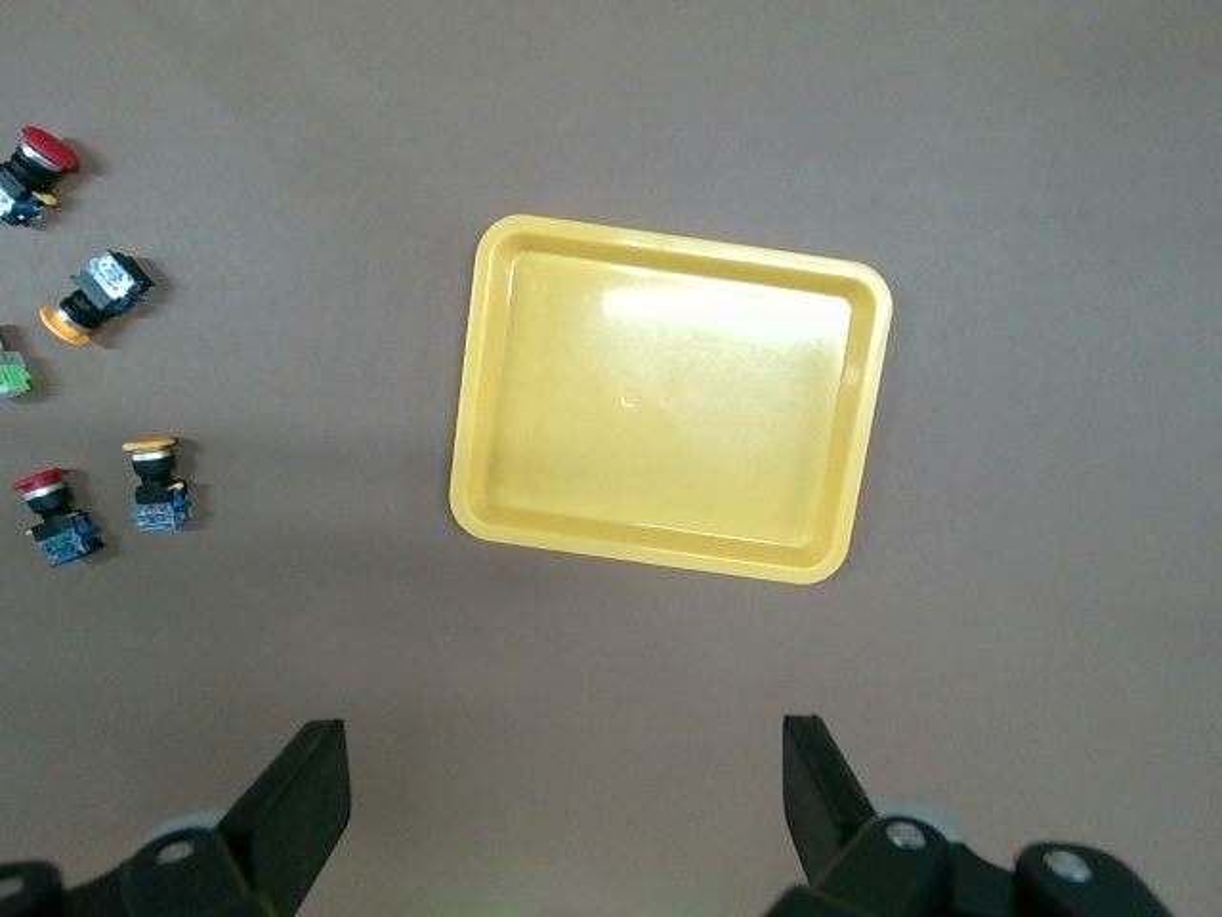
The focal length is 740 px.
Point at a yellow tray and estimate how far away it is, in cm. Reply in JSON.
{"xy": [671, 423], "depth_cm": 62.5}
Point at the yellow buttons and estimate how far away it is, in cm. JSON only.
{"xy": [98, 298], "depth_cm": 59.3}
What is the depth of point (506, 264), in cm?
60.2
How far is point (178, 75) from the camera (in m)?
0.596
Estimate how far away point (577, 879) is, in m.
0.683
